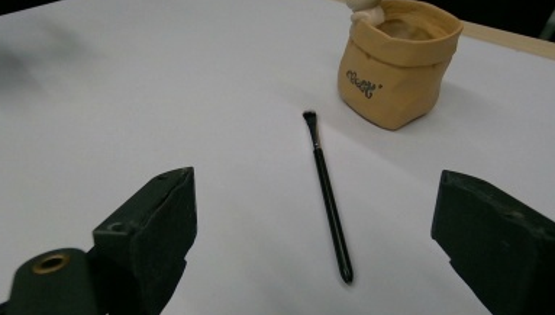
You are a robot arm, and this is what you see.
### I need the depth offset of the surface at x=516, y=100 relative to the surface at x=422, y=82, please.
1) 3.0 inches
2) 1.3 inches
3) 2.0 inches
3

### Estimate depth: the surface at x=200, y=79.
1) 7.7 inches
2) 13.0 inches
2

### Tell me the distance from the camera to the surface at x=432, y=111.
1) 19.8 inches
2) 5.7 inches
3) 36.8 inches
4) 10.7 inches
4

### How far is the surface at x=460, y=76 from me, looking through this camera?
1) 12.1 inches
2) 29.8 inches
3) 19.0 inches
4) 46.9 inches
1

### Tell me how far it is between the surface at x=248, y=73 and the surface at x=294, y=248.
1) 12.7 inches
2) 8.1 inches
2

